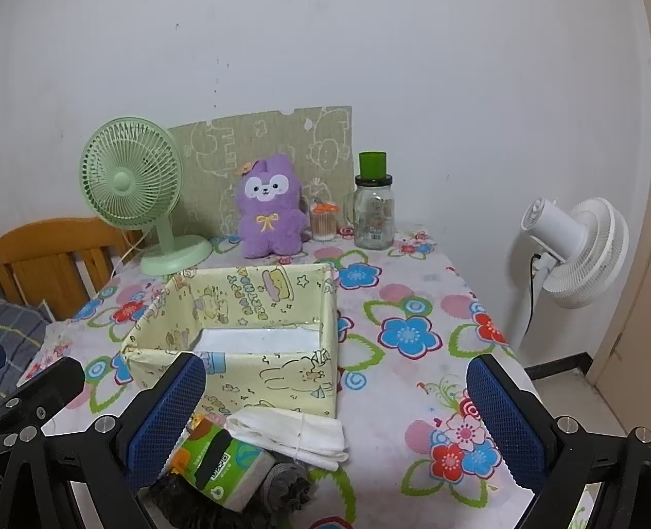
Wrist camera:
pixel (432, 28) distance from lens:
53.3 cm
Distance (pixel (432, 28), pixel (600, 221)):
57.4 cm
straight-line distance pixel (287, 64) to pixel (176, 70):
25.8 cm
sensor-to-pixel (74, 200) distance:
67.9 cm
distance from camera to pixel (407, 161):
67.7 cm
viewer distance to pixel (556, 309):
89.3 cm
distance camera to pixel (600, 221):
50.7 cm
